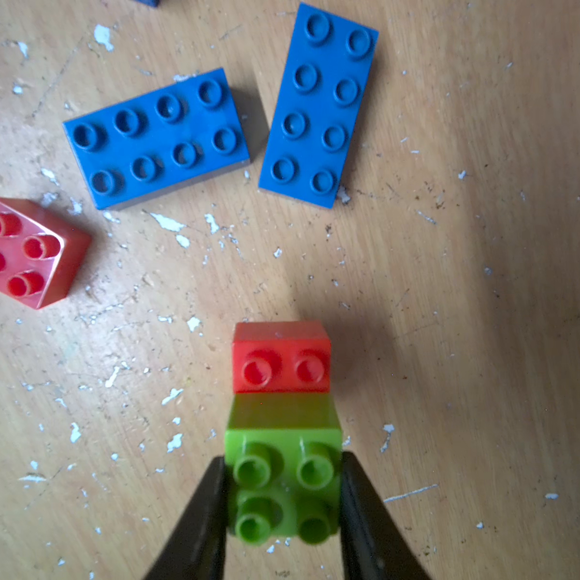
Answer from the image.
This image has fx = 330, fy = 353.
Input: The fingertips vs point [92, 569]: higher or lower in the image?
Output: Higher
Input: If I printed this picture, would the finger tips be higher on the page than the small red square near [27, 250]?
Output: No
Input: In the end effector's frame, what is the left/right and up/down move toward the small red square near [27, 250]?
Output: Left by 3.7 inches and up by 1.7 inches
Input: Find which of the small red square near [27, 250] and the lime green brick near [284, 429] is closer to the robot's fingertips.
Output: The lime green brick
